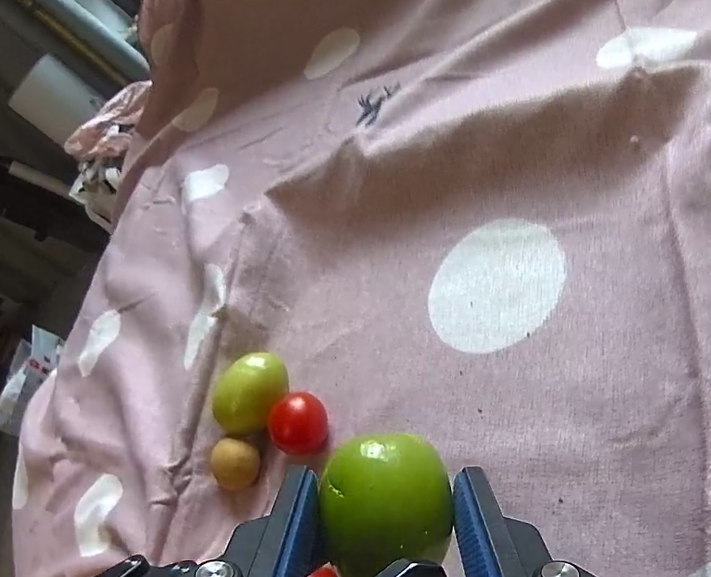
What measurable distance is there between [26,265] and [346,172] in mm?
2114

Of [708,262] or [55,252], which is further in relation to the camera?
[55,252]

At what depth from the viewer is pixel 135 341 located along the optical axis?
0.391m

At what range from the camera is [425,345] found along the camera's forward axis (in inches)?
9.04

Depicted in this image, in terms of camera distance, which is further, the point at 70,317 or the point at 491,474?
the point at 70,317

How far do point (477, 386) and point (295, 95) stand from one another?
370 mm

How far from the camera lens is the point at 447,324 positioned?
229 millimetres

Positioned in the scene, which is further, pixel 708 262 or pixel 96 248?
pixel 96 248

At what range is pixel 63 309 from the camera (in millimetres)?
1768

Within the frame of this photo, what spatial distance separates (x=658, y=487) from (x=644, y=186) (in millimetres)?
132

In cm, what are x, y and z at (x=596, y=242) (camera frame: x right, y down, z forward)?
(10.6, -2.3, 20.3)

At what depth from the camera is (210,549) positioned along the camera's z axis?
22.6cm

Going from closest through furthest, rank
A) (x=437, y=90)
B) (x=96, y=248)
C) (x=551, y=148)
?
(x=551, y=148), (x=437, y=90), (x=96, y=248)

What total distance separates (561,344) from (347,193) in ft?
0.518

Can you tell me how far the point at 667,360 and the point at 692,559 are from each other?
0.071m

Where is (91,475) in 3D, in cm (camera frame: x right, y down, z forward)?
(-21.3, 14.1, 33.7)

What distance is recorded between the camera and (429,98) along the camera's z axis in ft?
0.977

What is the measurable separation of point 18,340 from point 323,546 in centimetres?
240.8

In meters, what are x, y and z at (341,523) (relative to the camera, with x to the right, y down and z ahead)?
(-0.004, 0.053, 0.105)

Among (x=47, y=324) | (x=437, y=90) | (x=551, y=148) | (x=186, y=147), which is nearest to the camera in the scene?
(x=551, y=148)

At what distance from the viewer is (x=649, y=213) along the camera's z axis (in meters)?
0.185

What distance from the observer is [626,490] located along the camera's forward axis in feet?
0.464

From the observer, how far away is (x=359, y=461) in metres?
0.108
